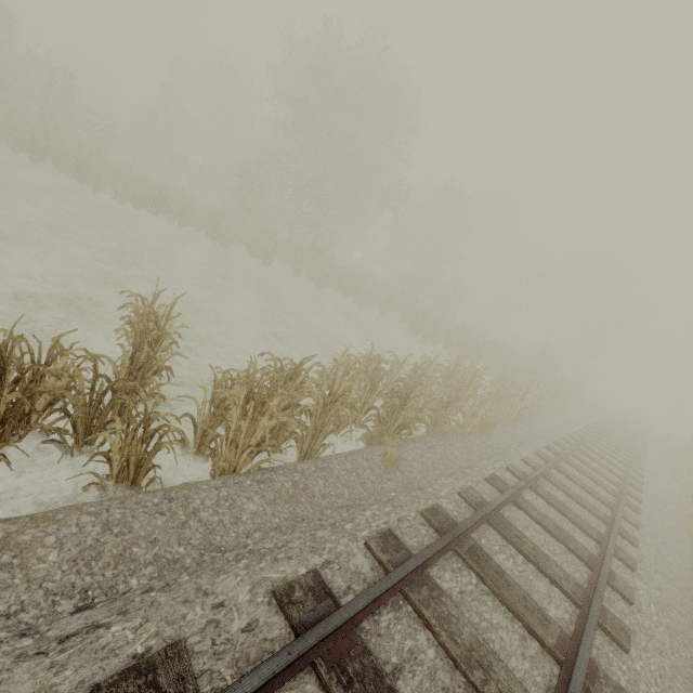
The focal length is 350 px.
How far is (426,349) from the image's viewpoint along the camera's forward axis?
67.4ft

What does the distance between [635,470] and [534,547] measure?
35.4ft

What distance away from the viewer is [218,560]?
302cm

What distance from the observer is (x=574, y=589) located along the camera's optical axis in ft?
15.3

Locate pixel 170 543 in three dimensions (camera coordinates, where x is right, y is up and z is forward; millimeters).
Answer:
(-1526, -1705, 3006)

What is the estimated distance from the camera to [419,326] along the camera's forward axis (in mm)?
21078

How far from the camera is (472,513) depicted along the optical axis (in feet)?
17.4

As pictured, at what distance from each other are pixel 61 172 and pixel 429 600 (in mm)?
23438

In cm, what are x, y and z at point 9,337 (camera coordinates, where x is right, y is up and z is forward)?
(-347, 9, 357)

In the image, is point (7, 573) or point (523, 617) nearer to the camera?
point (7, 573)

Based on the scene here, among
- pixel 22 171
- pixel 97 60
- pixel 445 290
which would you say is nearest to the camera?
pixel 22 171

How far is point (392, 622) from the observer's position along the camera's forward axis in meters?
3.12

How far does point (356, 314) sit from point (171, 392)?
48.0ft

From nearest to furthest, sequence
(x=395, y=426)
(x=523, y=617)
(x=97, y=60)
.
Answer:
1. (x=523, y=617)
2. (x=395, y=426)
3. (x=97, y=60)

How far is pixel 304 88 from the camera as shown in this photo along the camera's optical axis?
2397 cm

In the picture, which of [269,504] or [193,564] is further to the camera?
[269,504]

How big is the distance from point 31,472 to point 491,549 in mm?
5819

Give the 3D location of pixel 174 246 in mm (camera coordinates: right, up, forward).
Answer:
(-7871, 4593, 15891)

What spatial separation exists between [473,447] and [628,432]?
64.0 feet

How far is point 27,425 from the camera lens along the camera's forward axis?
12.9 feet

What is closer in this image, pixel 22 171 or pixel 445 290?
pixel 22 171

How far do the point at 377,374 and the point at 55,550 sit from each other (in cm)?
565

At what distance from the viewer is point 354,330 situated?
16906mm
